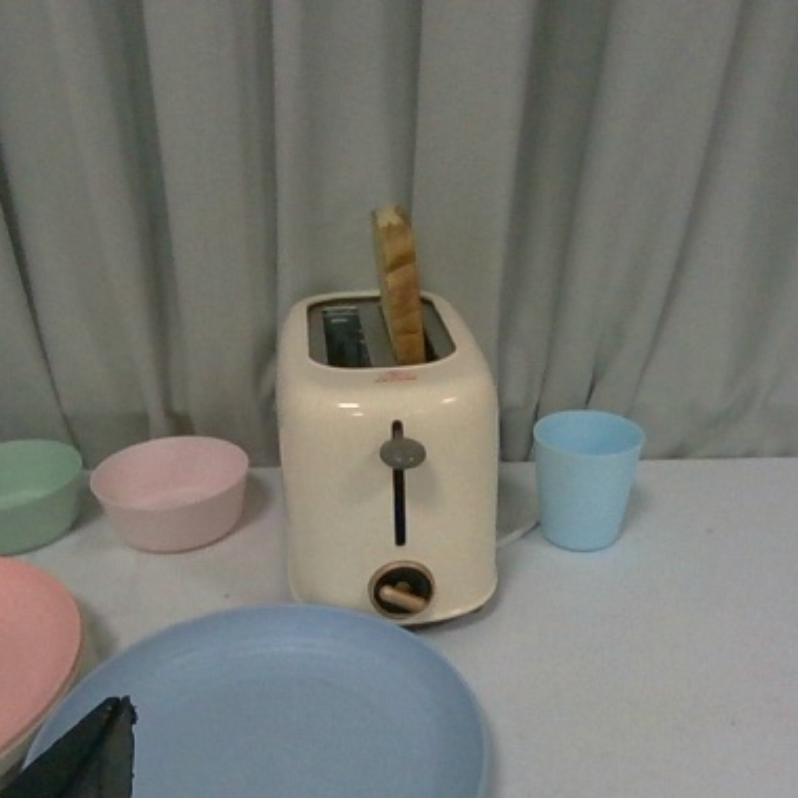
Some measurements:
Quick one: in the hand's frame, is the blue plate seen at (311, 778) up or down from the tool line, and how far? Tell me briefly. Shift 0.257 m down.
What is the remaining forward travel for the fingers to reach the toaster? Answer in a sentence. In the pointing direction, the distance still to close between the jaws and the toaster is 0.333 m.
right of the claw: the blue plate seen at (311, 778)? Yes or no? No.
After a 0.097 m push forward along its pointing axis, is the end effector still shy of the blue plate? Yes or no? Yes.
